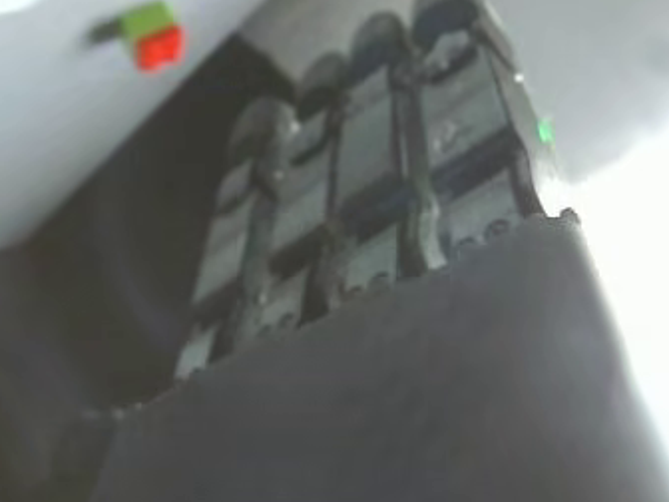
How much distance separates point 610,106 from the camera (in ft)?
2.054

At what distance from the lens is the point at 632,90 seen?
0.609 metres

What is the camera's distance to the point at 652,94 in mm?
603

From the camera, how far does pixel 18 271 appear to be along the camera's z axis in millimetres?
759

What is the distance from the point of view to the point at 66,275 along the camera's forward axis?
2.536ft

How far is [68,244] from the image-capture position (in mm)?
765
